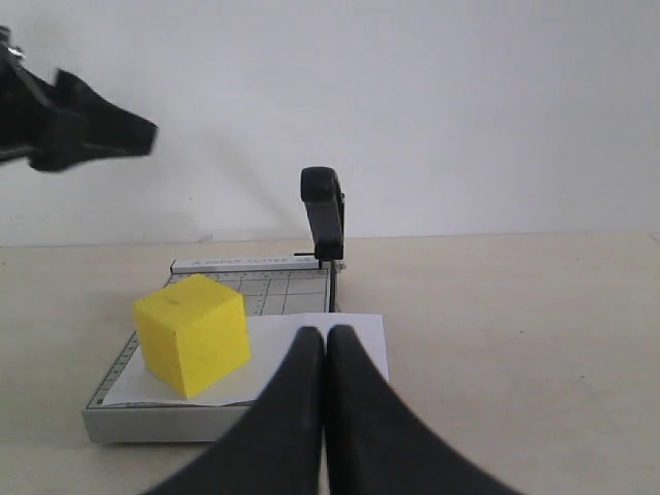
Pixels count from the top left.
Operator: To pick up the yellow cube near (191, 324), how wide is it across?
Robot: About 9.0 cm.
